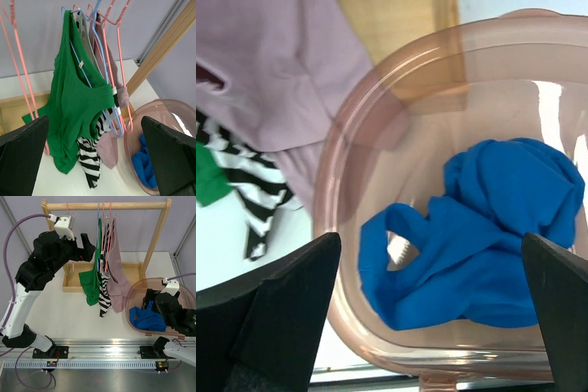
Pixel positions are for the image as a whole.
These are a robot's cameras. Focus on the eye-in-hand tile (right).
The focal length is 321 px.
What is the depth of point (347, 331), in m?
0.308
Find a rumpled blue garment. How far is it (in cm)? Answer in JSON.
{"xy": [496, 236], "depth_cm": 34.2}
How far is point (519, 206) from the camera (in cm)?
34.3
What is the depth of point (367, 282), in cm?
34.0
